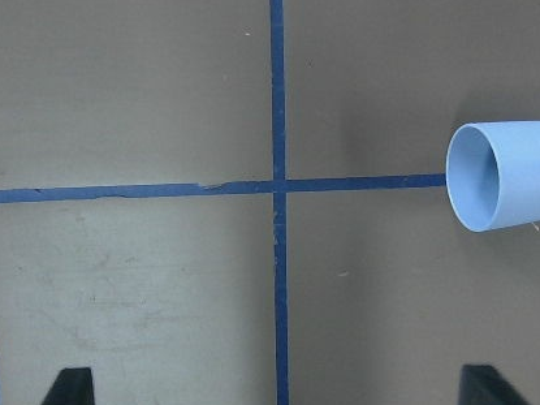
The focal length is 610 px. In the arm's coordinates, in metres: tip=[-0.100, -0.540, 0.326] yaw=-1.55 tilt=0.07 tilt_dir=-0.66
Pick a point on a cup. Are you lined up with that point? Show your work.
Cup: at (539, 173)
Spot straight below the gripper: (238, 219)
Offset right in the picture ≈ 0.202 m
Offset up in the picture ≈ 0.036 m
Picture right, in the arm's axes = (cos(yaw), sin(yaw)) = (cos(-1.55), sin(-1.55)) = (0.021, -1.000)
Picture up, in the arm's axes = (-sin(yaw), cos(yaw)) = (1.000, 0.021)
Move = offset right × picture right + offset up × picture up = 0.202 × (0.021, -1.000) + 0.036 × (1.000, 0.021) = (0.040, -0.201) m
Target = tip + move = (-0.100, -0.540) + (0.040, -0.201) = (-0.060, -0.741) m
Length of the move = √(0.040² + (-0.201)²) = 0.205 m
Lined up (within 0.02 m)? 0.205 ≥ 0.02, so no
